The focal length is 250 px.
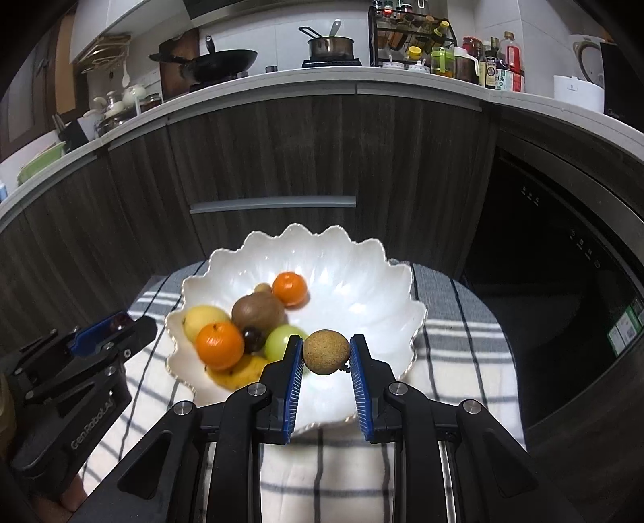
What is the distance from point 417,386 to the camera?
24.0cm

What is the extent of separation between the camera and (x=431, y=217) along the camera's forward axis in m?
0.731

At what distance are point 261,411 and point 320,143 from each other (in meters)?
0.690

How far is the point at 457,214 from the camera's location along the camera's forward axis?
2.330 feet

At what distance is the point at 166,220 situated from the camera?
0.820 metres

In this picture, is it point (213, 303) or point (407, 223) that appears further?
point (407, 223)

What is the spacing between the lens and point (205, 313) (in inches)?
9.59

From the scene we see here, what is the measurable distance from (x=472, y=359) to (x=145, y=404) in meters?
0.411

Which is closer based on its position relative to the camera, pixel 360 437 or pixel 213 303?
pixel 360 437

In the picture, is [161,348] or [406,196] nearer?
[161,348]

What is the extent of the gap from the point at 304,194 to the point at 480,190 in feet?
1.818

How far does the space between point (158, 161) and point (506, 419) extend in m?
1.074

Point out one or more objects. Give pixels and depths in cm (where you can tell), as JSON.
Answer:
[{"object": "larger orange", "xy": [219, 344], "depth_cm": 20.0}, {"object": "wok", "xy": [226, 60]}, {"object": "small orange", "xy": [290, 288], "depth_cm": 31.0}, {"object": "checked cloth", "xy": [455, 362], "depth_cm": 25.6}, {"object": "kiwi", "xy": [257, 311], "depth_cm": 26.5}, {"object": "grape-like fruit", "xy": [281, 342]}]

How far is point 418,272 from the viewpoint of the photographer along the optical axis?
381 mm

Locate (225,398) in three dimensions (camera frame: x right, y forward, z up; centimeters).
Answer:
(-10.0, 21.1, -12.1)

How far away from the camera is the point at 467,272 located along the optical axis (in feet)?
2.562

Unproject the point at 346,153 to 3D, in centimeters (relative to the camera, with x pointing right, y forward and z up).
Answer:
(5.7, 63.4, 34.5)

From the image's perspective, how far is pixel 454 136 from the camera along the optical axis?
54.9 cm
